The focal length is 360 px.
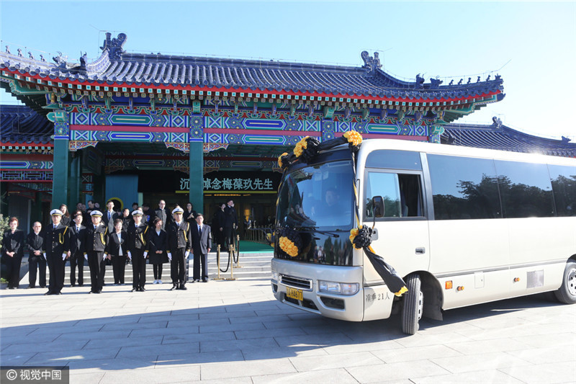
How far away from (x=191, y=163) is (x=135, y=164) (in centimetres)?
566

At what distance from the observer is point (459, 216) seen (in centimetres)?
530

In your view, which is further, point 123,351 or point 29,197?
point 29,197

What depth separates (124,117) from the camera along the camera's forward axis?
11.4m

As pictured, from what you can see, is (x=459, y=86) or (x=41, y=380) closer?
(x=41, y=380)

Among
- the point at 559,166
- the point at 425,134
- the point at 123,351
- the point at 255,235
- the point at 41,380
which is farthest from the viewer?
the point at 255,235

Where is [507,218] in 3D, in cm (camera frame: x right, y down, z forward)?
(353, 43, 580)

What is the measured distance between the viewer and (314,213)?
4996mm

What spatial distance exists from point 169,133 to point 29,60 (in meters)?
4.32

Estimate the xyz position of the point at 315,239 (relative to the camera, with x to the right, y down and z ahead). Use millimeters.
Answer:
(359, 631, 4812)

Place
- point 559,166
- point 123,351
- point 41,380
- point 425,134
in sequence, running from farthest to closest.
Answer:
point 425,134 → point 559,166 → point 123,351 → point 41,380

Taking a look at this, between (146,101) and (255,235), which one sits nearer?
(146,101)

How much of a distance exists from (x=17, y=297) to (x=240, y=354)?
6.50 metres

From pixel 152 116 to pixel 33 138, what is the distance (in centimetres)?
408

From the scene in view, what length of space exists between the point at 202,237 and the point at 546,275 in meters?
7.43

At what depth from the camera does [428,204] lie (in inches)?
199

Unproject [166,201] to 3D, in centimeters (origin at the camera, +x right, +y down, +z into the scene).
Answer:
(-567, 44, 1692)

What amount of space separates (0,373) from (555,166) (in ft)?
29.4

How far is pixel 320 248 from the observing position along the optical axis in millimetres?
4730

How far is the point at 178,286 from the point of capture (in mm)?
8758

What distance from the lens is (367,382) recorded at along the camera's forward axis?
11.5 feet

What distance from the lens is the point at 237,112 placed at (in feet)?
39.7

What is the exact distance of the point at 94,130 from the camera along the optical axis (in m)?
11.2
